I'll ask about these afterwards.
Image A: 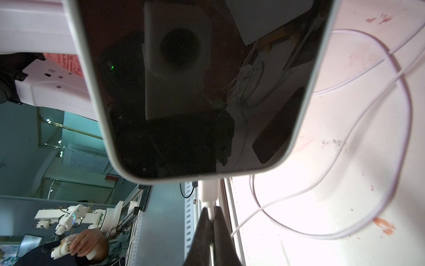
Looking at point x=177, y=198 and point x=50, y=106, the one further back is point x=177, y=198.
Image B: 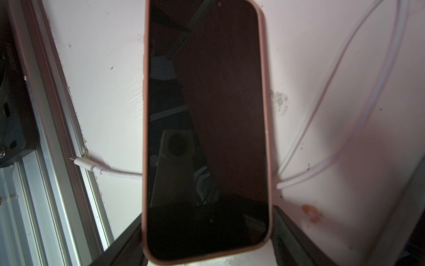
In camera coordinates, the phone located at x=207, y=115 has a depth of 3.7 inches.
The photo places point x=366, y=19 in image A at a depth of 7.4 inches.
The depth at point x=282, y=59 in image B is 4.1 inches.
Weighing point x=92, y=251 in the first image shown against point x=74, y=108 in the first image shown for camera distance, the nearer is point x=74, y=108 in the first image shown.
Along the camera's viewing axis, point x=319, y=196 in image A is 6.6 inches out.
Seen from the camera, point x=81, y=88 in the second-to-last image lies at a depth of 9.8 inches.
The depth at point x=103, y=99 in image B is 5.4 inches.
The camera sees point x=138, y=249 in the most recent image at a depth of 3.2 inches.
